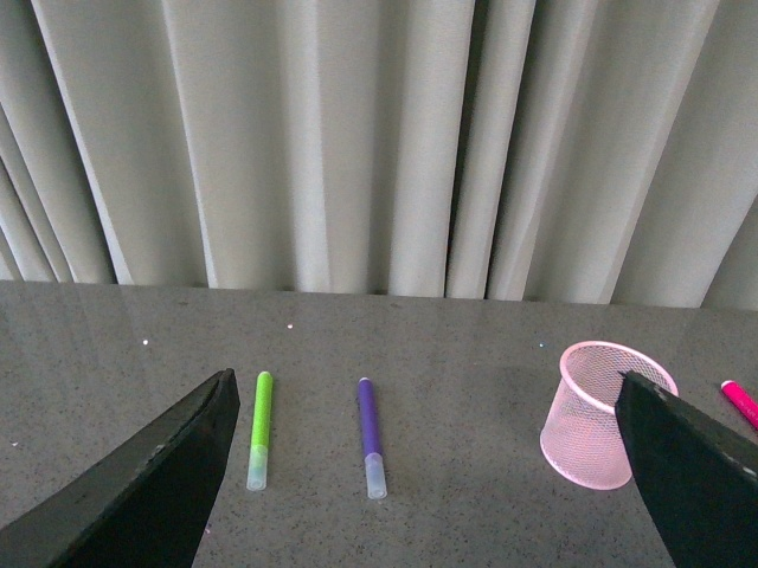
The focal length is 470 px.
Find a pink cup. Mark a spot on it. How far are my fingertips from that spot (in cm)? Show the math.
Where the fingertips would meet: at (420, 390), depth: about 10.2 cm
Pink cup: at (598, 414), depth: about 36.3 cm
Forward = object depth - fingertip depth = 36.3 - 10.2 = 26.1 cm
Right of the fingertips: about 16.1 cm
Down from the fingertips: about 7.4 cm
Distance = sqrt(forward^2 + right^2 + down^2) = sqrt(26.1^2 + 16.1^2 + 7.4^2) = 31.5 cm
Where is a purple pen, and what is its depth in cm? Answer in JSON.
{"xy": [371, 438], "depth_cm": 42.9}
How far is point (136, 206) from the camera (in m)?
0.595
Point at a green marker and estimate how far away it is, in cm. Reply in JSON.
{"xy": [258, 430], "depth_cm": 42.9}
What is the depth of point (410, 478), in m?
0.406
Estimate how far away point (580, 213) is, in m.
0.631
